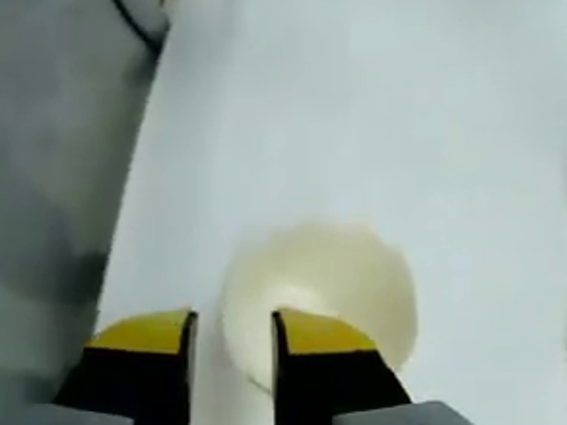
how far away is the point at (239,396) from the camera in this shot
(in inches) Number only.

8.1

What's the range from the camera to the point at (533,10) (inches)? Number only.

16.6

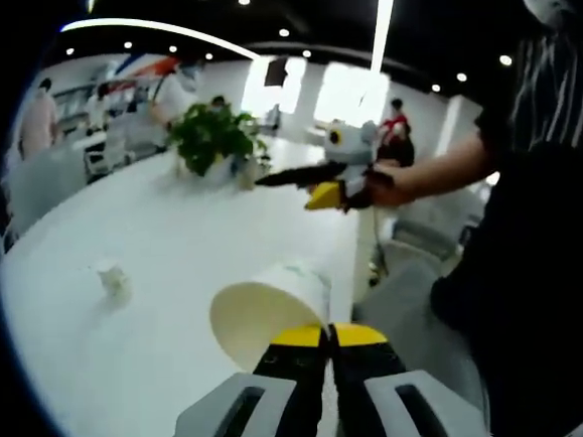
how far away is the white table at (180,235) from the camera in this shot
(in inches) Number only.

19.7

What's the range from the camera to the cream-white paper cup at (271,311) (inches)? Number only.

3.8

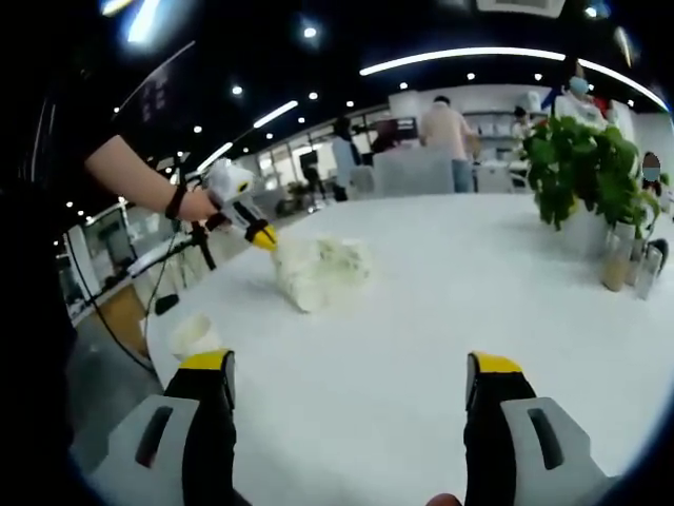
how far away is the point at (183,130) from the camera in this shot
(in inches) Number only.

123.4

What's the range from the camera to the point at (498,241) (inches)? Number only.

17.5

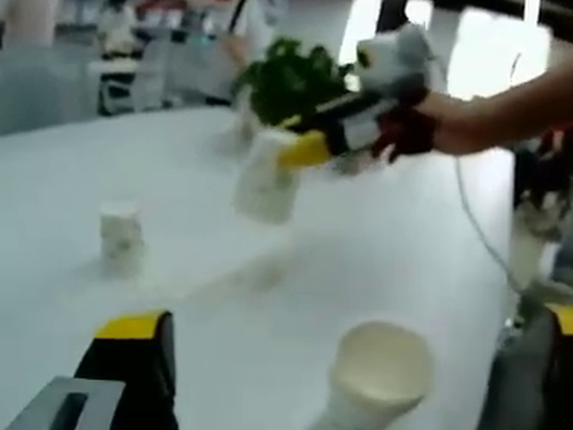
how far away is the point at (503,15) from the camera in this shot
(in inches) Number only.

138.0

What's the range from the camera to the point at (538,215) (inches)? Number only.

96.0

